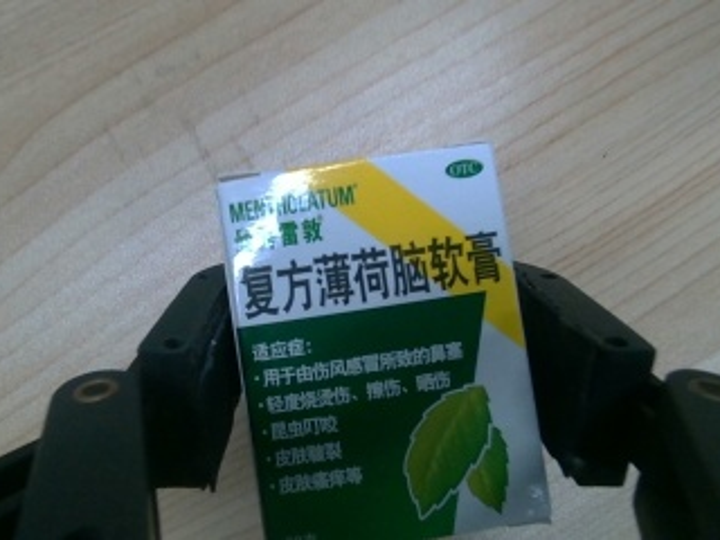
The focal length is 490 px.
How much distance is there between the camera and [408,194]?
3.37 inches

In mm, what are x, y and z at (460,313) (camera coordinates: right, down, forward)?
(16, 7, 79)

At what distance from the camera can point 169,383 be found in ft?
0.22

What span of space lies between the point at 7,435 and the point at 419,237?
4.59 inches

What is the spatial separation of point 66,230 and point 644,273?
5.92 inches

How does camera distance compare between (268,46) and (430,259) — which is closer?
(430,259)

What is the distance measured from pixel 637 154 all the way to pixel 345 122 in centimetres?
7.6

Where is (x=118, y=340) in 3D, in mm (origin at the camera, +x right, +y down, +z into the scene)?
(-63, 18, 122)

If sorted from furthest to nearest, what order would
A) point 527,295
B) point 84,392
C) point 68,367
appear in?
point 68,367, point 527,295, point 84,392

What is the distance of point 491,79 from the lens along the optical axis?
0.13 m

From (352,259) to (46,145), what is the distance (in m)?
0.09

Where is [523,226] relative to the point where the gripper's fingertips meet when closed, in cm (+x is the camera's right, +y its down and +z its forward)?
(4.1, -1.9, 1.5)

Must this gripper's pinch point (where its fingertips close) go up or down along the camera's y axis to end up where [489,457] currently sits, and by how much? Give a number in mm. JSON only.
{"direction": "down", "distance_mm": 22}

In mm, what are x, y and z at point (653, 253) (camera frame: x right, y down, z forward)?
(75, -4, 131)

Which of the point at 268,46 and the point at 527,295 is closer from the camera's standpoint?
the point at 527,295

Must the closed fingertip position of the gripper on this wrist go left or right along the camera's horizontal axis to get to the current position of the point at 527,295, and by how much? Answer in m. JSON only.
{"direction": "right", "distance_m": 0.028}

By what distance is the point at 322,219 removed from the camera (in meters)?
0.09

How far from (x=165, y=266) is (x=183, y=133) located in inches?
1.38

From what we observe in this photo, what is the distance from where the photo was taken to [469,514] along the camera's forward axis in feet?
0.26

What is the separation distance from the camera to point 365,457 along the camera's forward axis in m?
0.07

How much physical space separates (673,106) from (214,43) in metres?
0.12

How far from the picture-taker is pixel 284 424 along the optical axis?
7.4cm

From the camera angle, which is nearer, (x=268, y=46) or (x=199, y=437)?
(x=199, y=437)

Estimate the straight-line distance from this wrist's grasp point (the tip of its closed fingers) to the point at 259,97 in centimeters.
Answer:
6.0

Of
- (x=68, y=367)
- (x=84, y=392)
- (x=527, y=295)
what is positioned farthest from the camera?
(x=68, y=367)

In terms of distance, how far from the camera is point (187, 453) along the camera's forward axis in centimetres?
7.2

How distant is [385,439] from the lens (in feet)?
0.25
